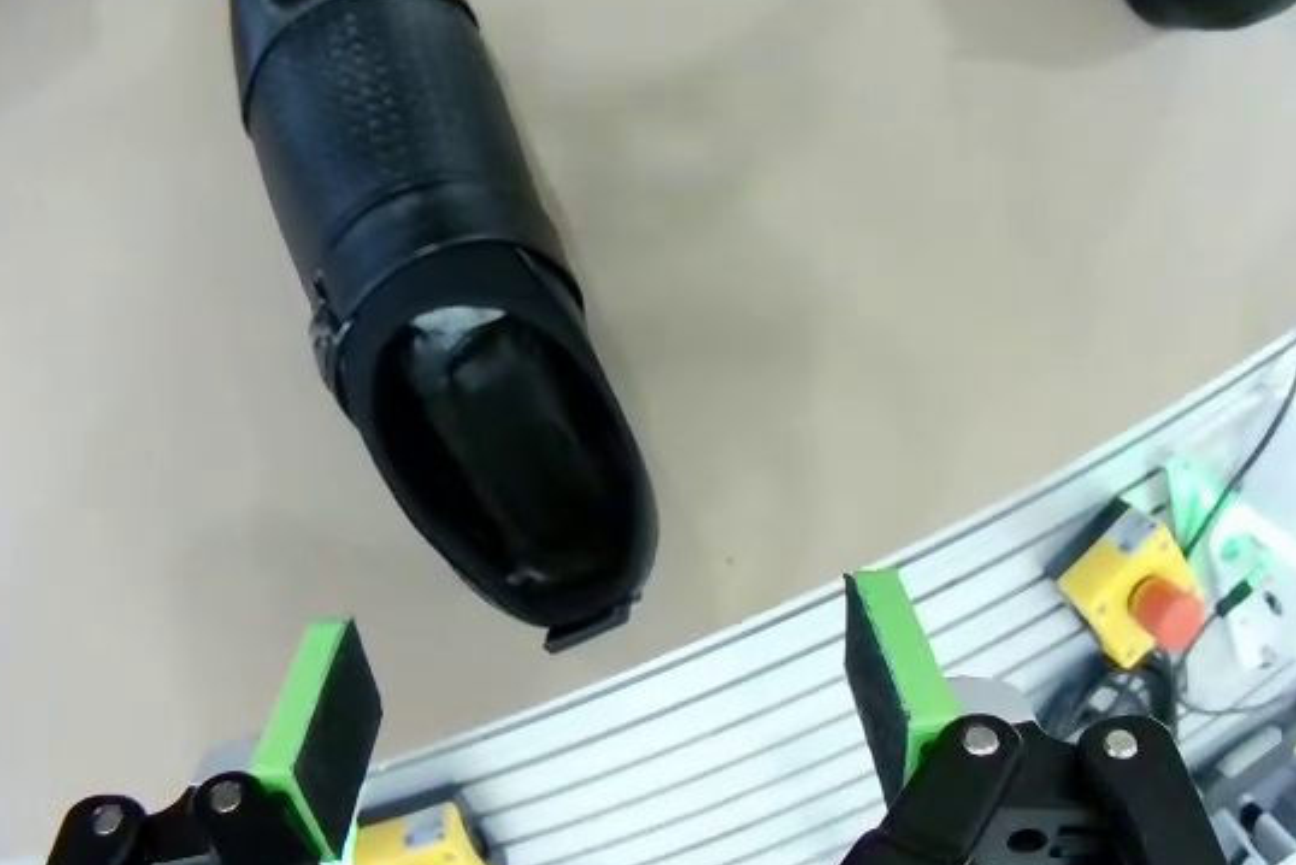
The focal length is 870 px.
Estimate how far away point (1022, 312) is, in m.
0.332
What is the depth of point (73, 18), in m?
0.277
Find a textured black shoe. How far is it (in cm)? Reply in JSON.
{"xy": [446, 299], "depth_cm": 22.1}
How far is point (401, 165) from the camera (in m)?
0.235
